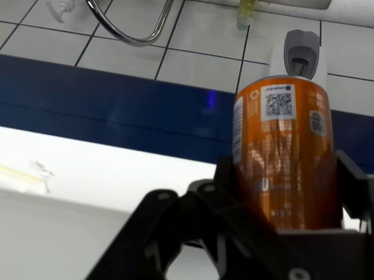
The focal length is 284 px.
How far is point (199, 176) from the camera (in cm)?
25.7
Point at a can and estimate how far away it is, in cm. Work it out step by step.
Position in the image: (283, 143)
Endpoints: (232, 152), (334, 152)
Apparent span = 334 - 232 = 102 px
Real span ≈ 5.2 cm
Distance = focal length · real span / apparent span = 284 · 5.2 / 102 = 14.5 cm
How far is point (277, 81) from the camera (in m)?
0.152
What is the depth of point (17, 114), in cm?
24.0
